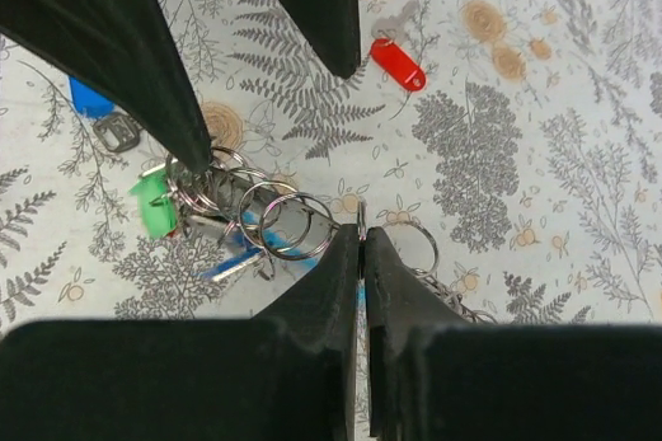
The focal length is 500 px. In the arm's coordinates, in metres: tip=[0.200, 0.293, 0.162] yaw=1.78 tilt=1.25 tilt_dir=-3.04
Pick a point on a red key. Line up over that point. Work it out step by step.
Red key: pixel (384, 51)
Spot straight below the gripper: (287, 300)
Offset right in the image ≈ 0.060 m
Offset up in the image ≈ 0.176 m
Image right, in the arm's axes = (cos(yaw), sin(yaw)) = (cos(1.78), sin(1.78)) = (-0.208, 0.978)
Image up, in the arm's axes = (-sin(yaw), cos(yaw)) = (-0.978, -0.208)
Move = offset right × image right + offset up × image up = 0.060 × (-0.208, 0.978) + 0.176 × (-0.978, -0.208) = (-0.185, 0.022) m
Target = tip + move = (0.200, 0.293) + (-0.185, 0.022) = (0.015, 0.315) m
Distance to move = √((-0.185)² + 0.022²) = 0.186 m
Lined up already (within 0.02 m)? 0.186 ≥ 0.02, so no
